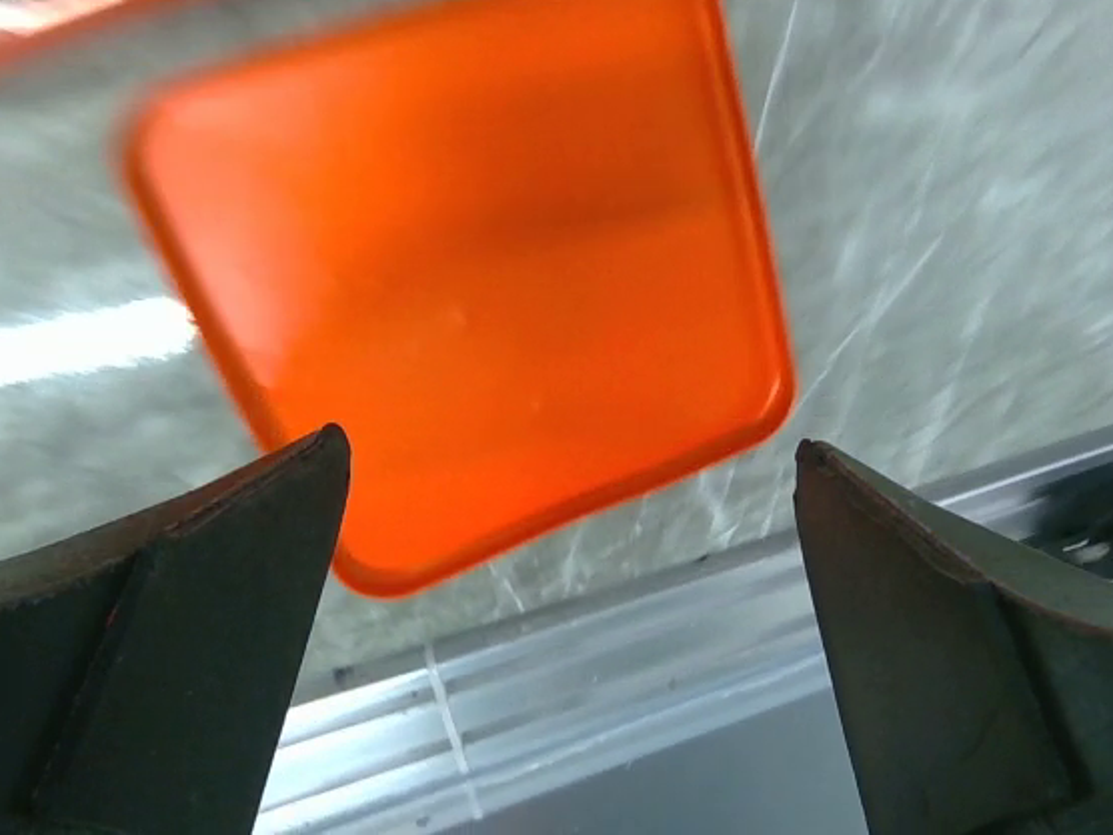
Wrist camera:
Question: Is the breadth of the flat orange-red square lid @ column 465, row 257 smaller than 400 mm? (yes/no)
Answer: Yes.

